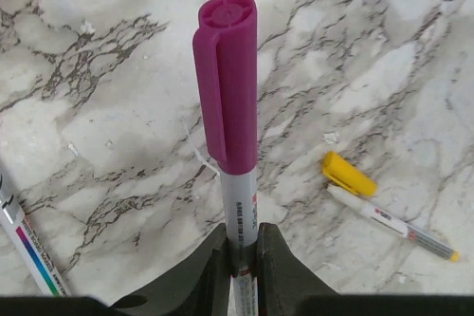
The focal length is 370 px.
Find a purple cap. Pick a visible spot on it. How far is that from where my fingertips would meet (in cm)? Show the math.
Where the fingertips would meet: at (245, 231), depth: about 14.9 cm
Purple cap: at (225, 42), depth: about 6.7 cm
Forward = object depth - fingertip depth = 6.7 - 14.9 = -8.2 cm
Right of the fingertips: about 0.0 cm
Down from the fingertips: about -4.4 cm
Straight-line distance = sqrt(forward^2 + right^2 + down^2) = sqrt((-8.2)^2 + 0.0^2 + (-4.4)^2) = 9.3 cm
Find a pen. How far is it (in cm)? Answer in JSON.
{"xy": [366, 209], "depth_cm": 24.2}
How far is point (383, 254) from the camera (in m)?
0.264
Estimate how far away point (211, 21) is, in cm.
6.9
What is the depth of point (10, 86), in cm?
17.0
